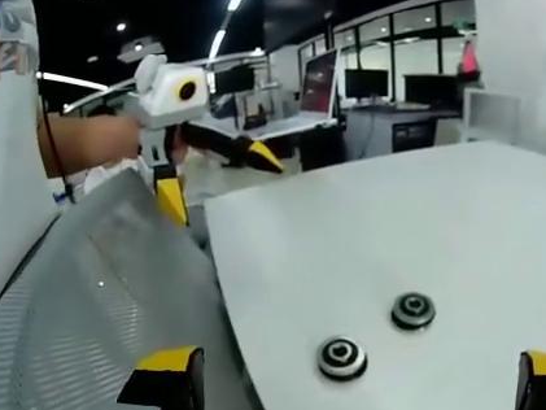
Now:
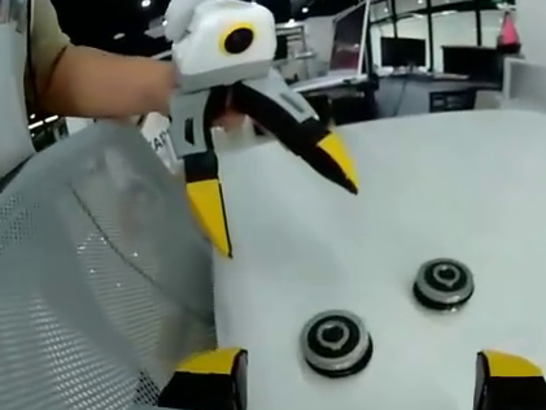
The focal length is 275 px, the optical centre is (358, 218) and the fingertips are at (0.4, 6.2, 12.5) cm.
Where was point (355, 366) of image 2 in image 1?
[357, 372]
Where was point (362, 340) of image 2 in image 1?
[360, 354]
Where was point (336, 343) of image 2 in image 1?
[343, 357]
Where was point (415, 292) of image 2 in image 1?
[393, 318]
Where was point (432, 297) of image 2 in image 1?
[406, 321]
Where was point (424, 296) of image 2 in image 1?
[400, 320]
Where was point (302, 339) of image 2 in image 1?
[318, 355]
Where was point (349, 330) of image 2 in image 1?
[351, 347]
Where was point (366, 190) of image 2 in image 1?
[337, 230]
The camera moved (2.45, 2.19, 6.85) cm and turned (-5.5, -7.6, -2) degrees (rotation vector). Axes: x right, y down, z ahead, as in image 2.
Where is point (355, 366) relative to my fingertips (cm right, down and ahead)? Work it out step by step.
Match in image 1: (357, 372)
Lens distortion: significant, but it mostly cancels in the depth
With the camera's turn undone = (357, 372) rotated by (5.5, 7.6, 2) degrees = (388, 340)
Parallax in x = 388 - 355 = 33 px
Pixels from centre = 388 - 358 = 30 px
Depth = (focal length · move right - pixels from centre · move ahead) / parallax = (275 · 2.45 - 30 · 6.85) / 33 = (673.75 - 205.5) / 33 = 468.25 / 33 = 14.2 cm
Right of the camera ≈ -0.2 cm
Down from the camera ≈ 8.5 cm
From the fingertips = (right, down, depth) - fingertips = (-0.2, 8.5, 14.2) - (0.4, 6.2, 12.5) = (-0.6, 2.3, 1.7) cm
Between the fingers? no
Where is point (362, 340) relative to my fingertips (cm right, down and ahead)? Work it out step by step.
Match in image 1: (360, 354)
Lens distortion: significant, but it mostly cancels in the depth
With the camera's turn undone = (360, 354) rotated by (5.5, 7.6, 2) degrees = (392, 324)
Parallax in x = 392 - 362 = 30 px
Pixels from centre = 392 - 358 = 34 px
Depth = (focal length · move right - pixels from centre · move ahead) / parallax = (275 · 2.45 - 34 · 6.85) / 30 = (673.75 - 232.9) / 30 = 440.85 / 30 = 14.7 cm
Right of the camera ≈ 0.2 cm
Down from the camera ≈ 7.0 cm
From the fingertips = (right, down, depth) - fingertips = (0.2, 7.0, 14.7) - (0.4, 6.2, 12.5) = (-0.2, 0.8, 2.2) cm
Between the fingers? no
